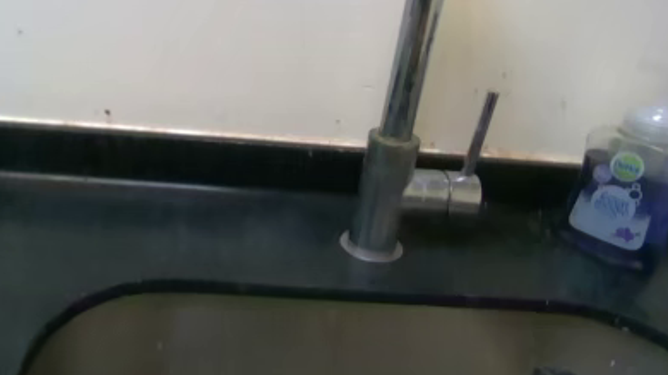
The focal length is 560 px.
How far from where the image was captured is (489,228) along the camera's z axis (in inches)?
20.11

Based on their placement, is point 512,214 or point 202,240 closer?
point 202,240

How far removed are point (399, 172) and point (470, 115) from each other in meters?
0.15

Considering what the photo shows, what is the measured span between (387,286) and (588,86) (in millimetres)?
273

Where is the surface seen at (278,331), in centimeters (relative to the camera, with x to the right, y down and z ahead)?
(-4.1, 10.3, 39.9)

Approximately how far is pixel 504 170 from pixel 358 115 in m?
0.14

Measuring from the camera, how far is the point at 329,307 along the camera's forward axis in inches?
15.65

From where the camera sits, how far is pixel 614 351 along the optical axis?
1.412ft

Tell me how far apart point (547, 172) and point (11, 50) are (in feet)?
1.59

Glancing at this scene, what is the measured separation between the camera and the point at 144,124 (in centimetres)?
48.2

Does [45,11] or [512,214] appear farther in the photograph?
[512,214]

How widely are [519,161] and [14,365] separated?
0.44m

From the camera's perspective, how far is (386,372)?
1.400ft

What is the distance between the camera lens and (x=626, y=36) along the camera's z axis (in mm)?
518

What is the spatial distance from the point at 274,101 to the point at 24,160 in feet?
0.75

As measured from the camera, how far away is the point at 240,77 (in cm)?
47.6

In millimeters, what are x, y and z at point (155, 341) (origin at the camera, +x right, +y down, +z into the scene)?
(-126, 109, 381)

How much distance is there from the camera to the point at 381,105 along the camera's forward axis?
505 mm

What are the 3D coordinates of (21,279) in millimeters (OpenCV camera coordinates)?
(-209, 62, 349)

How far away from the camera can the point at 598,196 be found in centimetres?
48.5
